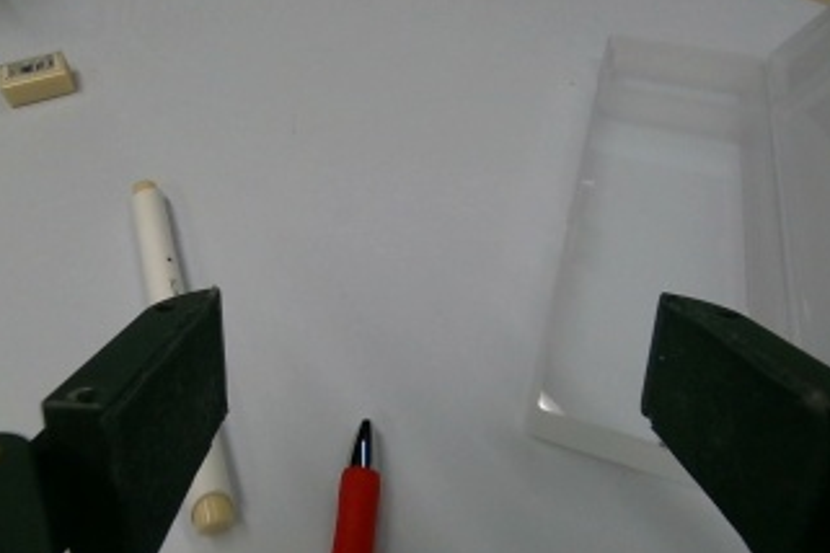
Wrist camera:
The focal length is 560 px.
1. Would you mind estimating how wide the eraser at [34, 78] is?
0.9 inches
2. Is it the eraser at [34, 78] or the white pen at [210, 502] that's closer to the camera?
The white pen
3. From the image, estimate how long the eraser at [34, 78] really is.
1.3 inches
